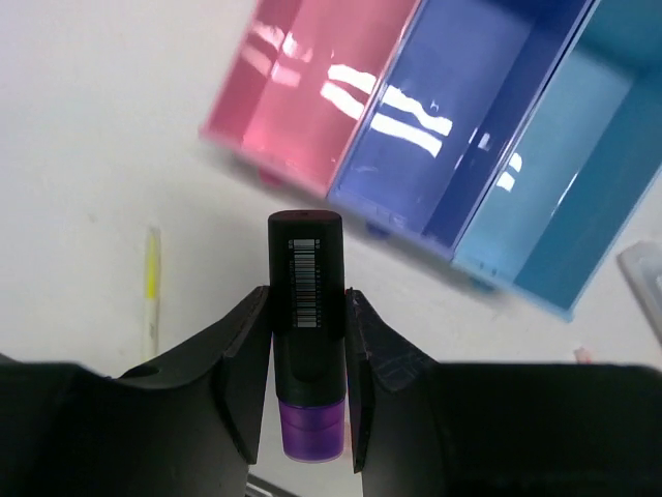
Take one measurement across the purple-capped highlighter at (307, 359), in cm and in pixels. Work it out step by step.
True size ≈ 8.5 cm
Endpoints: (305, 211), (309, 462)
Size in the image = sqrt((309 - 305)^2 + (462 - 211)^2) = 251 px
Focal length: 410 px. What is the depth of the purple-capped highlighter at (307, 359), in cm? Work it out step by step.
Distance = focal length * true size / size in the image = 410 * 8.5 / 251 = 13.9 cm
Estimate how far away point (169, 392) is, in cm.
4.9
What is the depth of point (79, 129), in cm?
28.5
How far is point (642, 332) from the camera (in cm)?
29.0
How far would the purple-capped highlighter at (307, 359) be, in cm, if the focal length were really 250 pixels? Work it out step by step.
Distance = focal length * true size / size in the image = 250 * 8.5 / 251 = 8.5 cm
